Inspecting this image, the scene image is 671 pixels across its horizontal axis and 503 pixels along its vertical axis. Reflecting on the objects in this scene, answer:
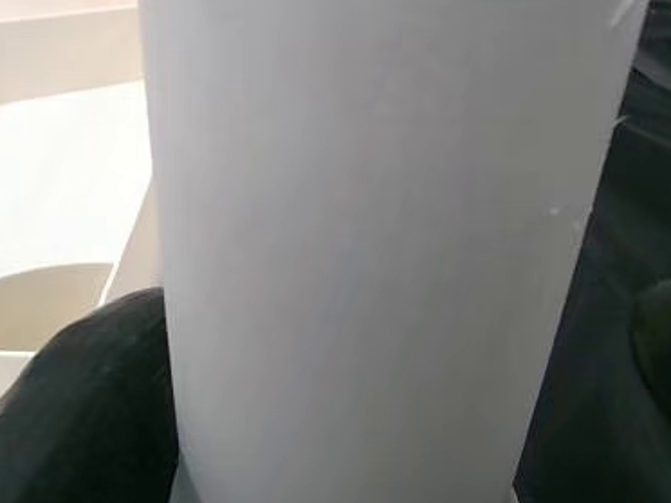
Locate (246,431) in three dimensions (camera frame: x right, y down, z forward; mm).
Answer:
(-7, 15, 62)

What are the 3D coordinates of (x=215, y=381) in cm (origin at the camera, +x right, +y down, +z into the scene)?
(-1.0, 1.1, 6.3)

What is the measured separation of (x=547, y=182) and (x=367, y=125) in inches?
0.58

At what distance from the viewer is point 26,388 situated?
6.9cm

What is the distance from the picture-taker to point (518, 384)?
6.4cm

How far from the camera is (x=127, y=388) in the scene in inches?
2.77

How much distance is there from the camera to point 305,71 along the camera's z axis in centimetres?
5.0

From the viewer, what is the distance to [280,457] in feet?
0.202

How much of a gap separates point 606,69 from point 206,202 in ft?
0.104

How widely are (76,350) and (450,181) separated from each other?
42 millimetres

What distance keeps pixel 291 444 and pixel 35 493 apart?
0.020 metres

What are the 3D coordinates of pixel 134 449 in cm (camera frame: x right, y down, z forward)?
(-1.9, 1.8, 6.9)

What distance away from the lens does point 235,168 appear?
2.13 inches

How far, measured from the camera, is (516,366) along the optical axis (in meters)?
0.062

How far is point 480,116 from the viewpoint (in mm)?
50

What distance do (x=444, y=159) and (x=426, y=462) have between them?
0.027 meters

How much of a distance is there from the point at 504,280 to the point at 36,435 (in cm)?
4.1

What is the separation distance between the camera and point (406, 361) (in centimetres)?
5.6
